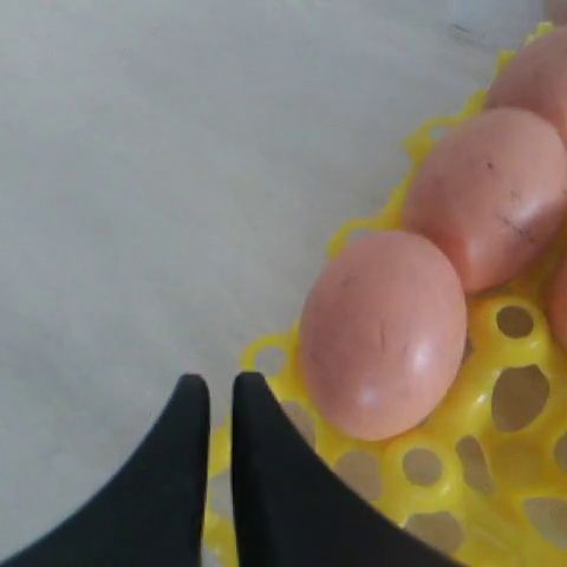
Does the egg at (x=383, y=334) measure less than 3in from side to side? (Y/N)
Y
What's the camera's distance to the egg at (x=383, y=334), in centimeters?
14.4cm.
